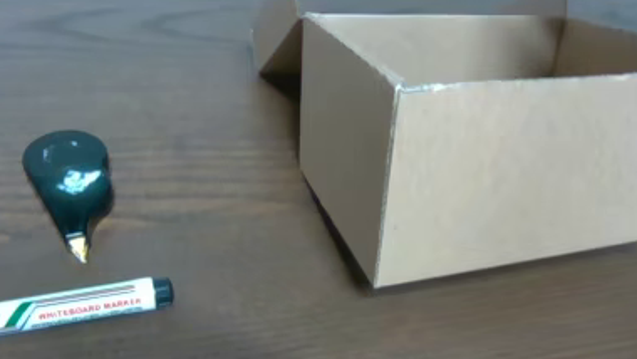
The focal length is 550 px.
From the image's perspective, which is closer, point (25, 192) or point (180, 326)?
point (180, 326)

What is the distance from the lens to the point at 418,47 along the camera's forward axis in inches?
14.19

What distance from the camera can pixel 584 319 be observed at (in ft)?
0.964

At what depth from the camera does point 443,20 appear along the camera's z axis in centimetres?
35.7

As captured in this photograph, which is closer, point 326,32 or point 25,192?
point 326,32

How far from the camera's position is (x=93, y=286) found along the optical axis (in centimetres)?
27.3

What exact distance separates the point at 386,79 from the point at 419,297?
5.10 inches

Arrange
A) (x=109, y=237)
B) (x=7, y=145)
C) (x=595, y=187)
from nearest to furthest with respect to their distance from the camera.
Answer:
(x=595, y=187), (x=109, y=237), (x=7, y=145)

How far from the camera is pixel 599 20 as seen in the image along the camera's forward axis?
0.648m

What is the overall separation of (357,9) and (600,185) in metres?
0.377

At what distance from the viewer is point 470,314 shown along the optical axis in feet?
0.943

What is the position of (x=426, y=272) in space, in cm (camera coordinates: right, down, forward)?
(5.3, 4.5, 26.1)

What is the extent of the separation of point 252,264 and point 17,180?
15.1cm

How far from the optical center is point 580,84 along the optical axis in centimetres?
23.2

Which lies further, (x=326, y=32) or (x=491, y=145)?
(x=326, y=32)

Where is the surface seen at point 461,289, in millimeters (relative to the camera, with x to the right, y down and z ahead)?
(81, 62, 301)

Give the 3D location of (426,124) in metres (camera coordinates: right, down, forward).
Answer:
(0.044, -0.022, 0.223)

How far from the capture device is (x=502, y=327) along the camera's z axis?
11.15 inches

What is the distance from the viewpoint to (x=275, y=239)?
0.314 m

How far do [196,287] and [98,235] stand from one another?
66 mm

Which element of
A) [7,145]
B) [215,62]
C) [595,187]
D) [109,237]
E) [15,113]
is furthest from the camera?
[215,62]

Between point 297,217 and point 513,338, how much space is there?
14.0cm

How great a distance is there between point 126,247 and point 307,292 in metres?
0.102
